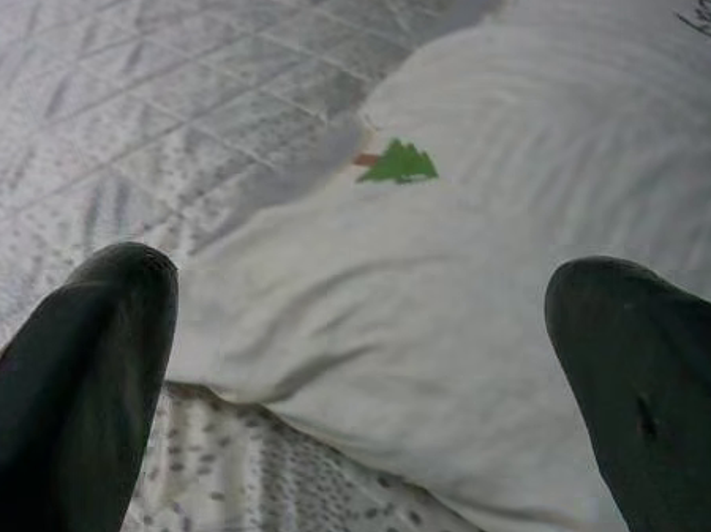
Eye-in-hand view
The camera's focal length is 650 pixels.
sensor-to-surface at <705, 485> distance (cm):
6.8
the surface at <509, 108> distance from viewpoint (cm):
40.5
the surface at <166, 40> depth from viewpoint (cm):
76.5
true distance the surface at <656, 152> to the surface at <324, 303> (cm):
21.9
